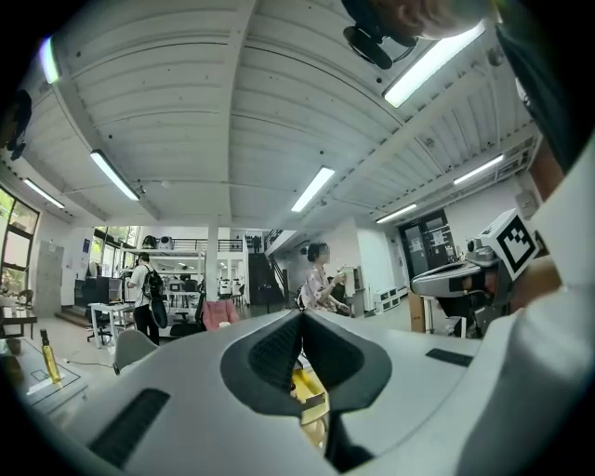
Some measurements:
[request] is the spot at pixel (341, 170) further away than 300 centimetres from cam
(Y/N)
[reply] N
[request] distance from camera to the spot at pixel (274, 270)? Round it. Spell it out.
[reply] six hundred eight centimetres
[request] Which of the spot at pixel (359, 212) or the spot at pixel (381, 181) is the shorter distance from the camera?
[reply] the spot at pixel (381, 181)
[request] Give the range difference of the spot at pixel (254, 227) relative to the spot at pixel (192, 125). Round it. Spell it out.
[reply] two hundred fifty-four centimetres
[request] What's the camera's distance to the spot at pixel (267, 172)? Round it. Spell it out.
[reply] two hundred fourteen centimetres
[request] How far is the spot at pixel (192, 125) to the spot at pixel (341, 170)? Round it. Spell it out.
[reply] two hundred twenty-four centimetres
